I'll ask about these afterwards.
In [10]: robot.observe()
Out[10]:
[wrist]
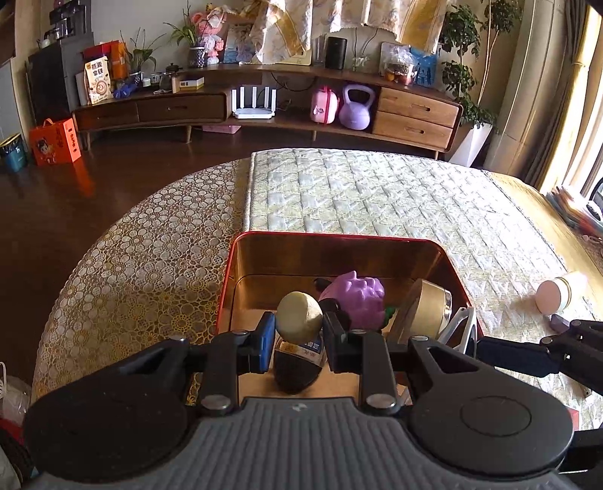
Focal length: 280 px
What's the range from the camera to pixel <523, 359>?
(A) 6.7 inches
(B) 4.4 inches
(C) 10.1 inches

B

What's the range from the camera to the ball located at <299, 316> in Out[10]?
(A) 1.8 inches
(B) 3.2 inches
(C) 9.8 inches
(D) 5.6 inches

D

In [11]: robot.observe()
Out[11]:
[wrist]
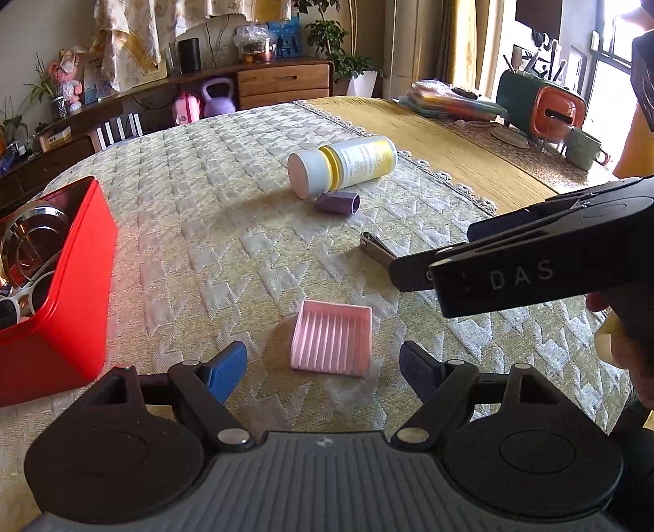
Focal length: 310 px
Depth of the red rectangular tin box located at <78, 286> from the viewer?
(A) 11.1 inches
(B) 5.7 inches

B

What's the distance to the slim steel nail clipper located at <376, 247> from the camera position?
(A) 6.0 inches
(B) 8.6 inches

B

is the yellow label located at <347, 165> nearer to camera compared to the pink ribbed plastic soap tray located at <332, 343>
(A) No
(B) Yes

A

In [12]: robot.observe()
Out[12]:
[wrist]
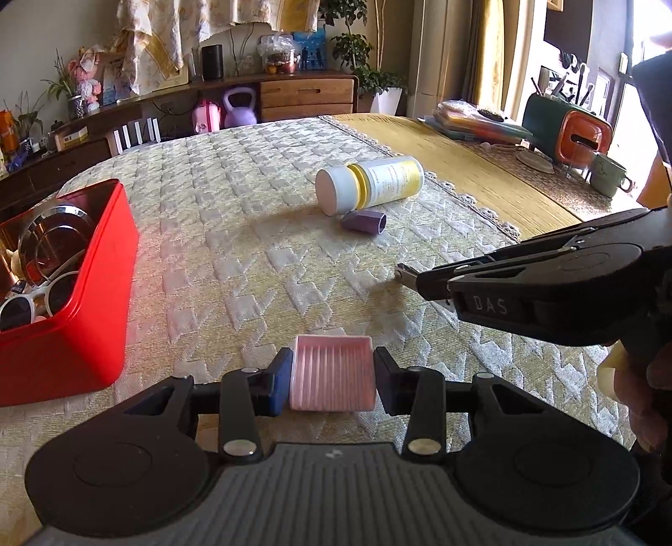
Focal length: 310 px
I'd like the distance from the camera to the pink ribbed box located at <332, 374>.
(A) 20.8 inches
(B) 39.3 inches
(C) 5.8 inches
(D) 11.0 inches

C

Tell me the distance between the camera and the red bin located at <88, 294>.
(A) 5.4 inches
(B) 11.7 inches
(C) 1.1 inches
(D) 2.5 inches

A

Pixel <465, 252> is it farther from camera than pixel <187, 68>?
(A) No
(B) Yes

A

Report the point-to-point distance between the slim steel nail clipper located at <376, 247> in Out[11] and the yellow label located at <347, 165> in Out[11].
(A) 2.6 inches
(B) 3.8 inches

B

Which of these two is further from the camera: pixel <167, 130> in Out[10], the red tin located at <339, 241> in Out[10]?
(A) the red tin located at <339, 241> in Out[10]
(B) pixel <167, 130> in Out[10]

B

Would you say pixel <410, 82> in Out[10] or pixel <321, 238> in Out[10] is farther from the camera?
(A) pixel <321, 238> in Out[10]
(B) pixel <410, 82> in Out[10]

B

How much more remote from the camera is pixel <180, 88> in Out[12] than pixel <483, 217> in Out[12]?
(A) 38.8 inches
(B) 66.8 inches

A

